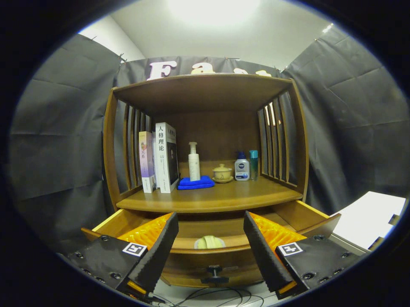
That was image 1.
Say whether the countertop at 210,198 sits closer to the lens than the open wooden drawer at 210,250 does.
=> no
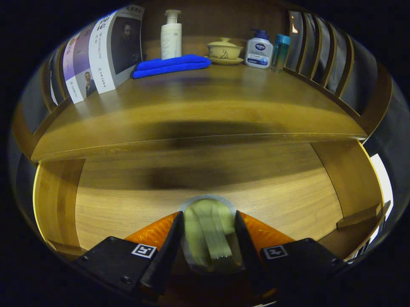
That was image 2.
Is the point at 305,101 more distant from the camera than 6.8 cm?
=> yes
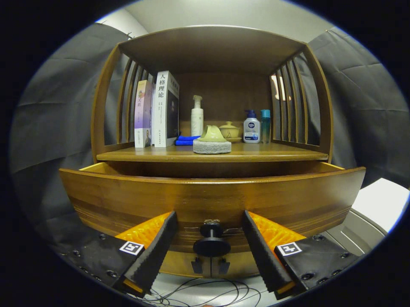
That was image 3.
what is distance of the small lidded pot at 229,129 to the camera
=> ~45.6 cm
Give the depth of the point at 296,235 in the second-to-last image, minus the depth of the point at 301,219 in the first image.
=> -13.8 cm
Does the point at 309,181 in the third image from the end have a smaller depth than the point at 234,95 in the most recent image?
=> no
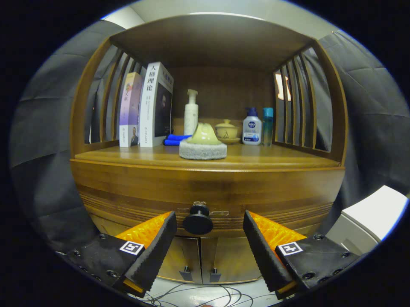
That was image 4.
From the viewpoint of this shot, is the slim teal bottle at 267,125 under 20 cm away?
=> no
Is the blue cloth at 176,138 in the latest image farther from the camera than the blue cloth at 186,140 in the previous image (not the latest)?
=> no
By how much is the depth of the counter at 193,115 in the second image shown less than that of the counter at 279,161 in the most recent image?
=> 9.0 cm
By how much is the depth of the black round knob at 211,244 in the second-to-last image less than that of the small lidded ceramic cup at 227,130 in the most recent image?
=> 29.7 cm
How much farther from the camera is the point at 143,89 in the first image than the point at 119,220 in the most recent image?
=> 16.8 cm
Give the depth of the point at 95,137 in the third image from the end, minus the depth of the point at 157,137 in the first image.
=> -35.3 cm
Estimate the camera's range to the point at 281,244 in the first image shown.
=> ~6.8 cm
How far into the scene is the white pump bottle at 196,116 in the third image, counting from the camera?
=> ~46.8 cm
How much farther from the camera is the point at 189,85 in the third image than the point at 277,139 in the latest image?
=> 7.3 cm
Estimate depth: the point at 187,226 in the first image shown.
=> ~37.4 cm
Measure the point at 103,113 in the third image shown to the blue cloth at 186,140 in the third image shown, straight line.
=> ~26.0 cm
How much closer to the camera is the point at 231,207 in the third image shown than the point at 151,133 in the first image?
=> 34.9 cm
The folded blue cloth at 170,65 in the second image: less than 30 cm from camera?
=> yes
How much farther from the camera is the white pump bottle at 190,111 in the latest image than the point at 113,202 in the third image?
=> 26.1 cm
